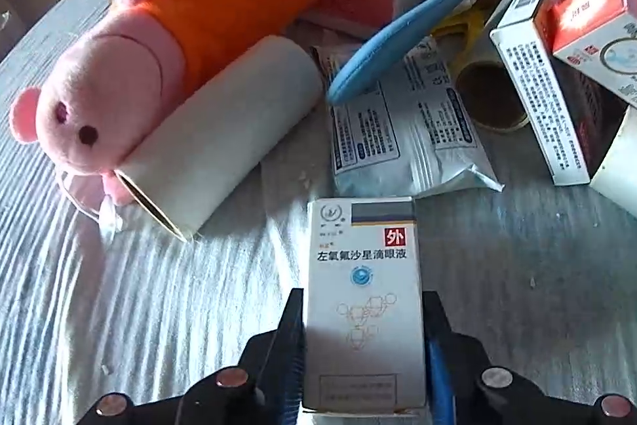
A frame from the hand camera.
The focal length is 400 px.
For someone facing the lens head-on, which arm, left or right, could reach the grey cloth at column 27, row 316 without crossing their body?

Right

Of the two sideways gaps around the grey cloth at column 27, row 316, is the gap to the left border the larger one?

No

